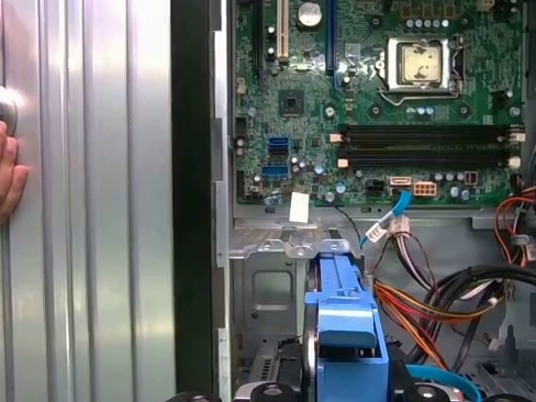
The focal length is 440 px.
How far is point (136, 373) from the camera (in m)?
0.40
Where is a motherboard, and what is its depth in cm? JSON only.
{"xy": [379, 36], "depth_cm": 36.7}
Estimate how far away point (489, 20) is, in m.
0.37
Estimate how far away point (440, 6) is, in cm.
36.5
